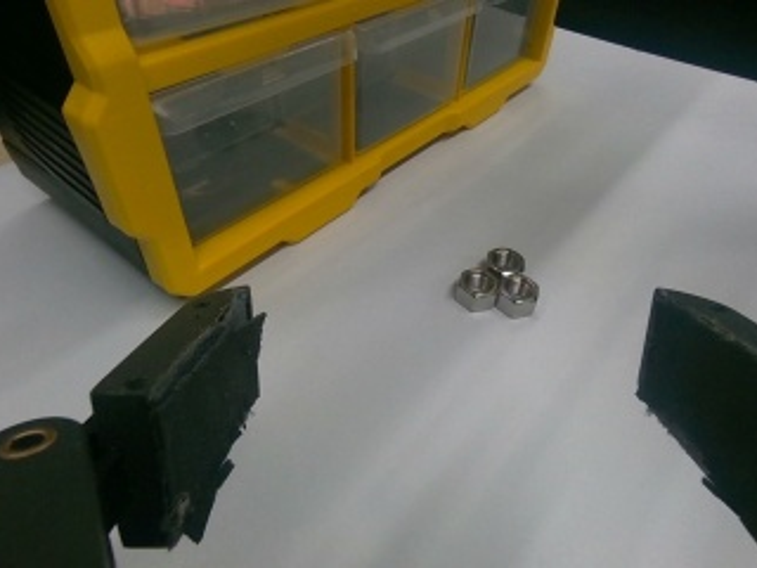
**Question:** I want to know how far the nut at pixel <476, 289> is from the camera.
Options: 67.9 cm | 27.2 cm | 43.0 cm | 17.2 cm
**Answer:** 27.2 cm

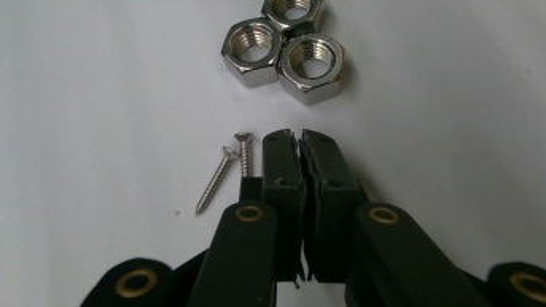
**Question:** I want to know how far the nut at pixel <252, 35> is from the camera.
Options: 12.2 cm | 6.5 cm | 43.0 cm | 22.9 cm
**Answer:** 12.2 cm

